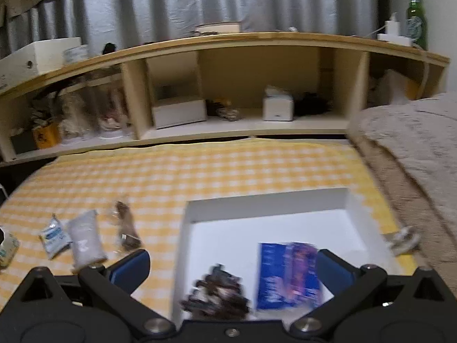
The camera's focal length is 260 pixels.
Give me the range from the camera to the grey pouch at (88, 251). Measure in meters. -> 0.414 meters, roughly.
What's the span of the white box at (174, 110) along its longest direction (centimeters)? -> I'd guess 17.7 centimeters.
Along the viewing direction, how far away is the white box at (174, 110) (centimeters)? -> About 79.9 centimeters.
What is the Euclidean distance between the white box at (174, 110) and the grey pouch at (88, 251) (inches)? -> roughly 21.2 inches
